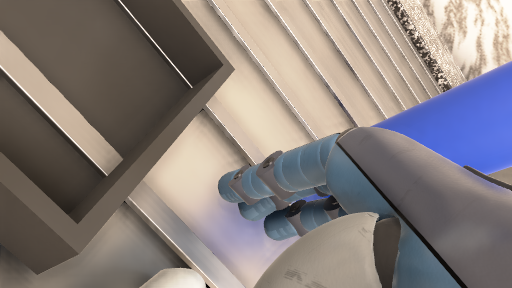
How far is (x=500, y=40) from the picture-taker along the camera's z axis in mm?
918

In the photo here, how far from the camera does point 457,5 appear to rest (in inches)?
35.68

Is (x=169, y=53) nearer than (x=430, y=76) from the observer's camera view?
Yes

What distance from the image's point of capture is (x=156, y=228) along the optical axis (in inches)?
6.77

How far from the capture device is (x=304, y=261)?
81 millimetres

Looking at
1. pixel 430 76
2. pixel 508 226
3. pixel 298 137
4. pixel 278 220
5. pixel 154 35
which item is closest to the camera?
pixel 508 226

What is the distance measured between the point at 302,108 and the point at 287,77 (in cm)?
3.2

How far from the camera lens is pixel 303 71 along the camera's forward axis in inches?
13.97

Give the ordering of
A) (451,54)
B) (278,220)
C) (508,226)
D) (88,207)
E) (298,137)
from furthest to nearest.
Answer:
(451,54), (298,137), (278,220), (88,207), (508,226)

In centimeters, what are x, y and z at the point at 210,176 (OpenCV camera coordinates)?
(-2.3, 1.7, 21.6)

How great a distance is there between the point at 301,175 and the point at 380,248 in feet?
0.201

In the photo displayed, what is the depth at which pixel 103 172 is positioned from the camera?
0.163m

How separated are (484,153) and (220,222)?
0.528ft

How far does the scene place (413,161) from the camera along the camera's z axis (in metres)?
0.090

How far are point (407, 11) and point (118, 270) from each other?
2.406 ft

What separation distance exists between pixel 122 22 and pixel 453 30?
908 mm

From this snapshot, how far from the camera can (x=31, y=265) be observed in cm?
13.0

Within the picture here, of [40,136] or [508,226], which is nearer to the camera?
[508,226]

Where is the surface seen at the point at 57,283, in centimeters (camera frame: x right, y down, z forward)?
(-6.6, 4.6, 13.9)

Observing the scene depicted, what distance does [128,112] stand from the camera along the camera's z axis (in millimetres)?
188

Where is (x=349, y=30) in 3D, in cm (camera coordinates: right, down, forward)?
(11.2, -13.6, 50.2)

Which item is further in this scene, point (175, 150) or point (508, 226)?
point (175, 150)
